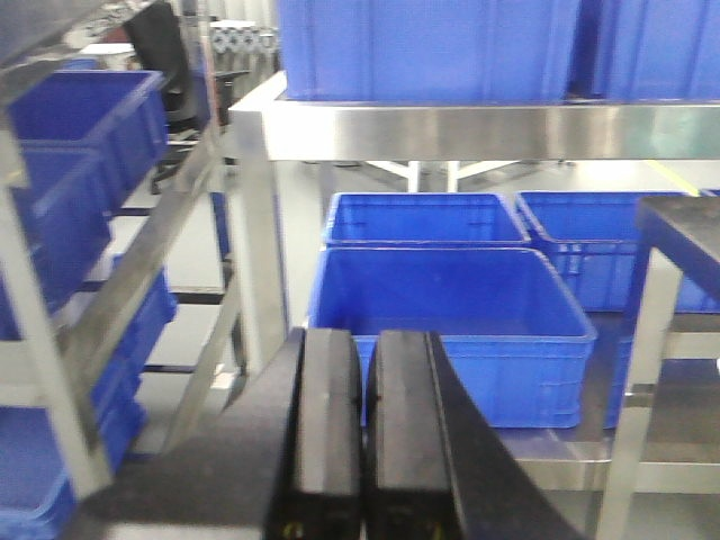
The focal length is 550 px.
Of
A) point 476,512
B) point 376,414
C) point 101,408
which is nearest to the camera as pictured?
point 476,512

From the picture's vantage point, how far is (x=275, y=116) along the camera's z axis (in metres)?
0.609

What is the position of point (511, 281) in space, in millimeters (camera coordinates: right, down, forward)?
(324, 69, 1081)

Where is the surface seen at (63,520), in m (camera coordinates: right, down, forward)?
(-0.406, 0.398, 0.820)

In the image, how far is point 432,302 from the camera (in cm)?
110.2

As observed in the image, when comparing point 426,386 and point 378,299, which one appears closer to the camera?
point 426,386

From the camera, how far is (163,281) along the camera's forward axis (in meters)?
1.270

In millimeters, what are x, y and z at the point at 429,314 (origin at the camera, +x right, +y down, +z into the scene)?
(170, 136, 1111)

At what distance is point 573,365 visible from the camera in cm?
81.7

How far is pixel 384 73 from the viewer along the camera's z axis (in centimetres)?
63.5

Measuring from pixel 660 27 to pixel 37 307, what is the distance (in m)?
0.770

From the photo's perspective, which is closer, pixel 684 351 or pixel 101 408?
pixel 684 351

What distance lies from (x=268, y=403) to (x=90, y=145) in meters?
0.949

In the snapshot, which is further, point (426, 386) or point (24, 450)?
point (24, 450)

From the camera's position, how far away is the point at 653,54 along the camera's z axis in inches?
24.73

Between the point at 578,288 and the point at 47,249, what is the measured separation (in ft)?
3.256

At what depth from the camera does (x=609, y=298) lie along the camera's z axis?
1186 mm

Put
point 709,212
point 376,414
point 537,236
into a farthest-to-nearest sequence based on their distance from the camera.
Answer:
point 537,236
point 709,212
point 376,414

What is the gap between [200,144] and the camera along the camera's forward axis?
1198 millimetres

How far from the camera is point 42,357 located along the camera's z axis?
686mm

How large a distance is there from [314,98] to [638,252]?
16.28 inches

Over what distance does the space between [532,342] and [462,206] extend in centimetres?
61.9

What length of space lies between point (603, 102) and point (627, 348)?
1.036ft
